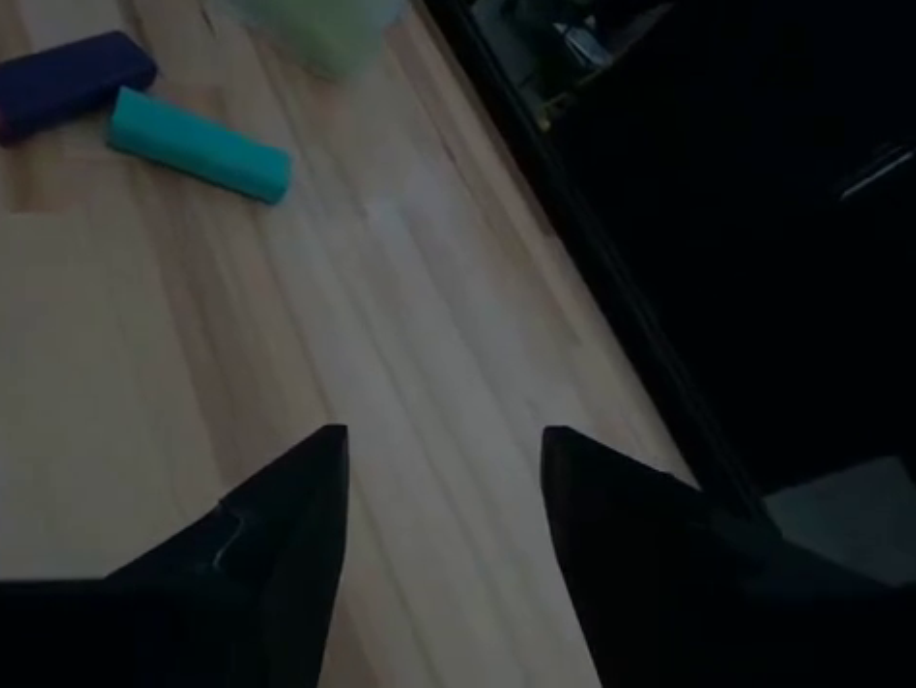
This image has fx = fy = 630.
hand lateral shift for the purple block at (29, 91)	Left by 6 inches
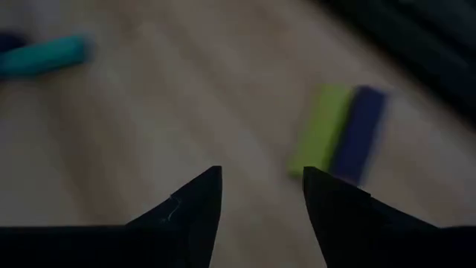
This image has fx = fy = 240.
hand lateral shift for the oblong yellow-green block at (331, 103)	Right by 2 inches
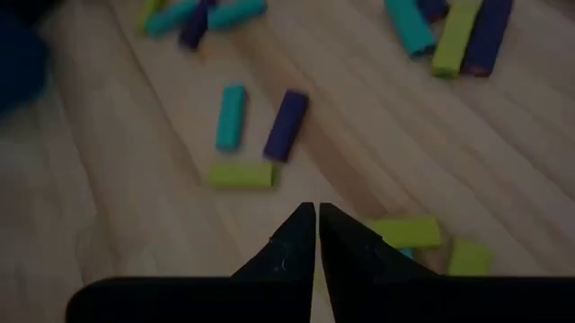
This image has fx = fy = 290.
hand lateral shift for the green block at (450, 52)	Right by 5 inches
